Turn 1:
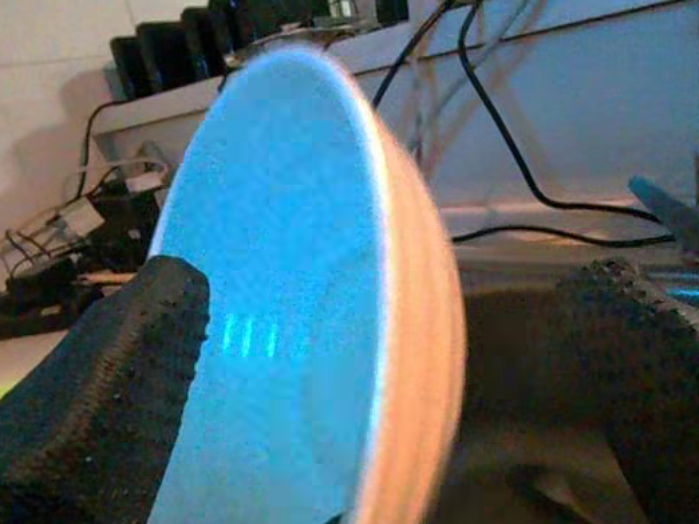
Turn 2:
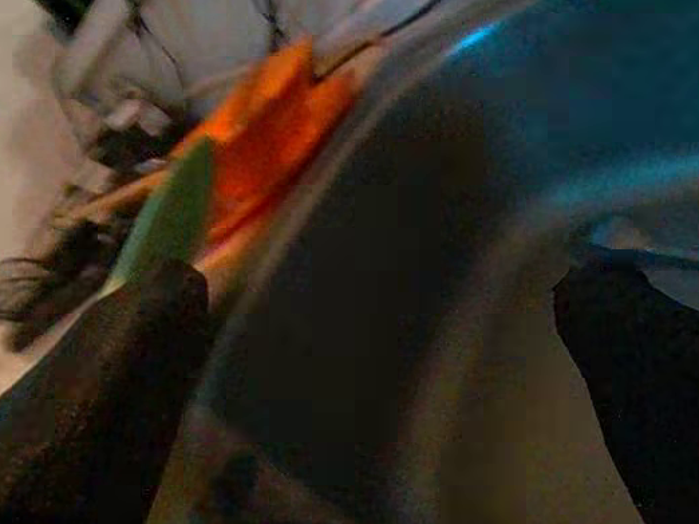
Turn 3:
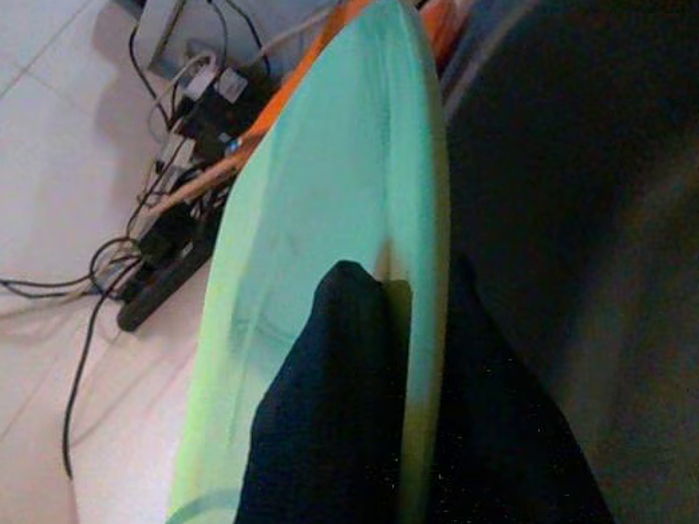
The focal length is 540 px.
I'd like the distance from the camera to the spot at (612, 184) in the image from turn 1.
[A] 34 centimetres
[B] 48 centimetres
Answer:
[B] 48 centimetres
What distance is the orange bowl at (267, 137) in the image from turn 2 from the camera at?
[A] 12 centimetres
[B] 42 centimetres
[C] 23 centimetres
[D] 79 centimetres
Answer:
[B] 42 centimetres
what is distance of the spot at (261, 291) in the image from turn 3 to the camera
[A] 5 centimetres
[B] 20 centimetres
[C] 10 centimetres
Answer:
[B] 20 centimetres
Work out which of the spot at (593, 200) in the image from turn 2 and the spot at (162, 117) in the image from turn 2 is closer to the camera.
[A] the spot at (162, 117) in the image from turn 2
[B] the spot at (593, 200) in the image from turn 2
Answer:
[B] the spot at (593, 200) in the image from turn 2
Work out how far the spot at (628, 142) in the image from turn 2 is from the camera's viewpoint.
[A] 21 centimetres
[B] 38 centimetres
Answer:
[B] 38 centimetres
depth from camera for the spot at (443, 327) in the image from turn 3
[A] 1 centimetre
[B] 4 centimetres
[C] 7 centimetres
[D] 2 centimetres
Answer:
[C] 7 centimetres
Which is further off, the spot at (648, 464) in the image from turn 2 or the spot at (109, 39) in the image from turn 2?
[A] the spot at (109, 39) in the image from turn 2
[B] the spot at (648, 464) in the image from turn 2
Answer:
[A] the spot at (109, 39) in the image from turn 2
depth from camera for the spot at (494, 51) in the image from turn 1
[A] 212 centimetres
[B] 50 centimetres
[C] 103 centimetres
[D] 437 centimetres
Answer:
[B] 50 centimetres
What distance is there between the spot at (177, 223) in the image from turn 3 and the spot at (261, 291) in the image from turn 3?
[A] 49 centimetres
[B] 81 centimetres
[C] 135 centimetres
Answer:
[A] 49 centimetres
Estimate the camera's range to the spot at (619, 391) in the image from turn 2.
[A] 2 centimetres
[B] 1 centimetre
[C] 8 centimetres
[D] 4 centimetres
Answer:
[C] 8 centimetres
